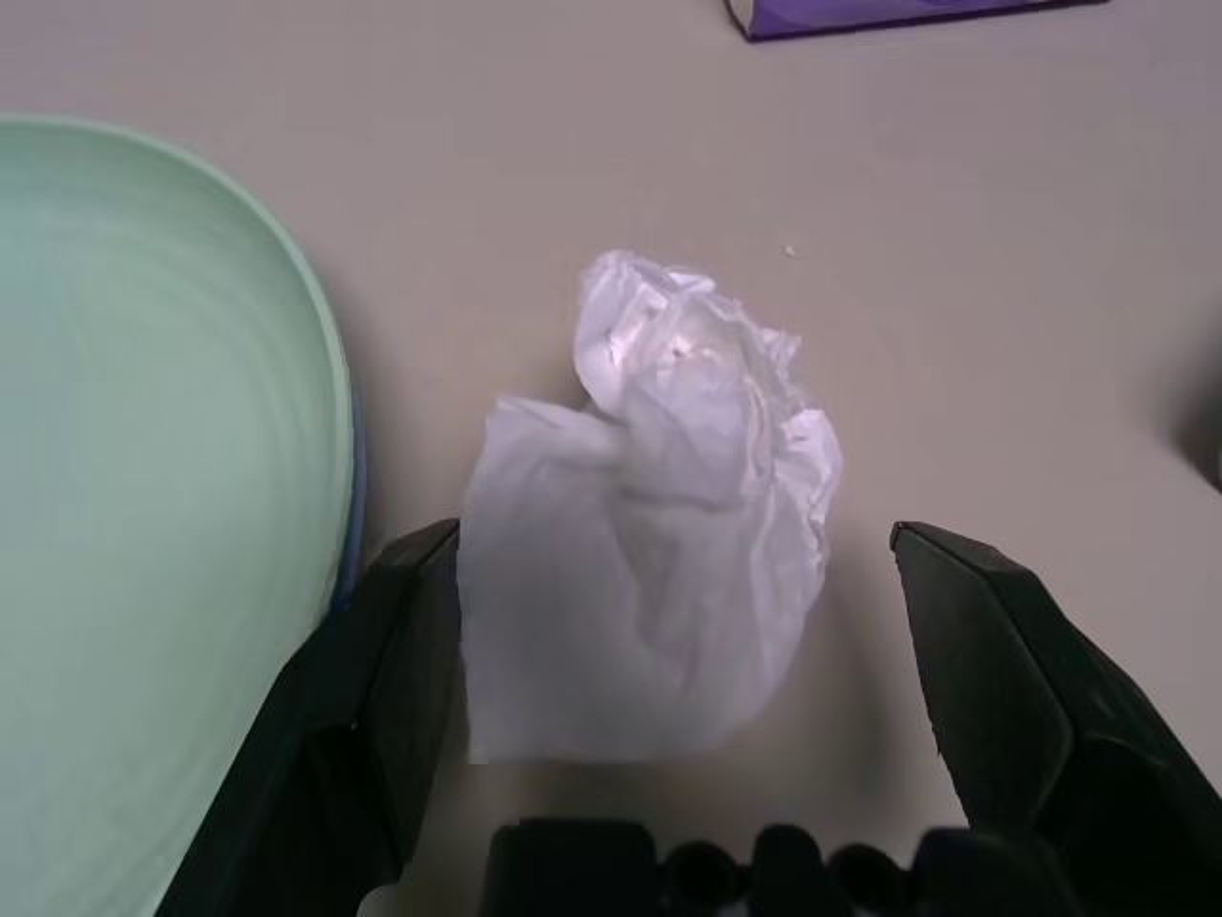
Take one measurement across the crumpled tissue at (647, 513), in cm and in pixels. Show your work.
Actual size ≈ 7.6 cm
Edge pixels: (611, 761), (684, 270)
Size in pixels = √((684 - 611)² + (761 - 270)²) = 496 px
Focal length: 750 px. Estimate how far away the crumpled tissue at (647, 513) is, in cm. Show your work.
Depth = focal length × actual size / size in pixels = 750 × 7.6 / 496 = 11.5 cm
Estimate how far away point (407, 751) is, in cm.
8.5
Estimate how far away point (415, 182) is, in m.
0.20
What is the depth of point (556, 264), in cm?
18.4
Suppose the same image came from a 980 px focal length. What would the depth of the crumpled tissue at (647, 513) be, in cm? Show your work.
Depth = focal length × actual size / size in pixels = 980 × 7.6 / 496 = 15.0 cm
